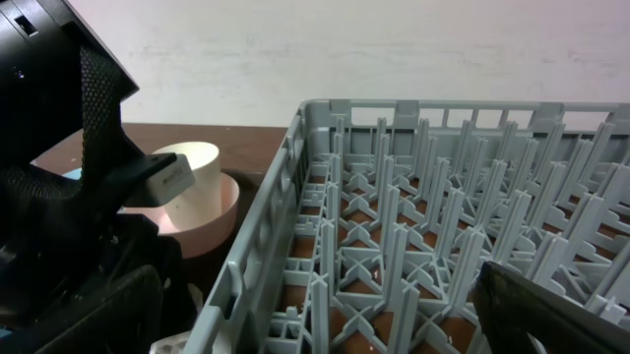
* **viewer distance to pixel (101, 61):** 13.1 centimetres.
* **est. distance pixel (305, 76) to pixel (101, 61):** 46.3 centimetres.
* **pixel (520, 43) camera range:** 48.9 centimetres.
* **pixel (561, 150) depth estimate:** 40.9 centimetres.
